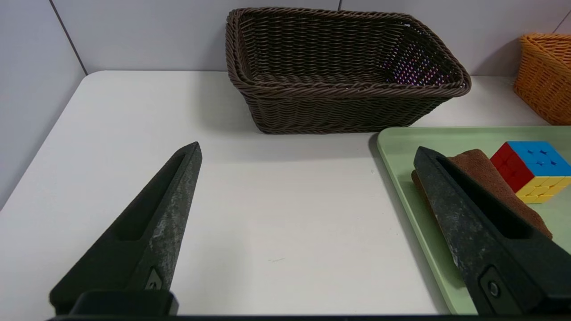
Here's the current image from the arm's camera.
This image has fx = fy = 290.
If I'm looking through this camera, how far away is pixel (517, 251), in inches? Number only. 2.8
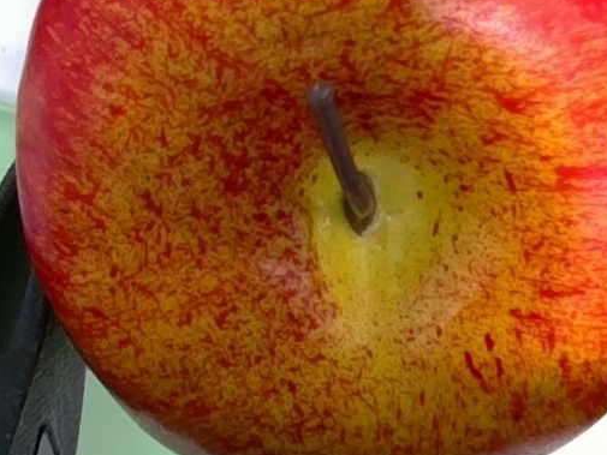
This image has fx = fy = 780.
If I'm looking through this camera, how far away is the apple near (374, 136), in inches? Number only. 2.8
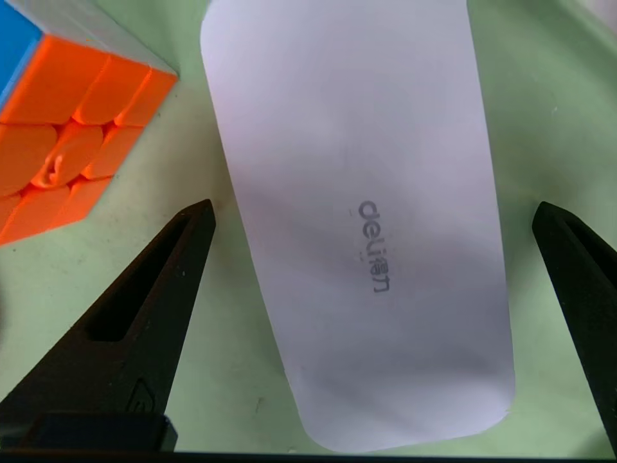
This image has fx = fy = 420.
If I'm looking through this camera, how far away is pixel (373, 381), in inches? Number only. 4.2
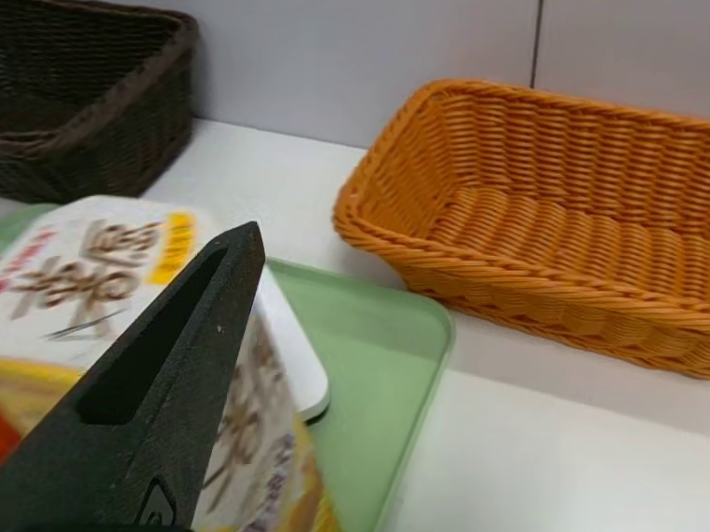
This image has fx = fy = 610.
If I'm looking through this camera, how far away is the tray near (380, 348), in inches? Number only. 15.7
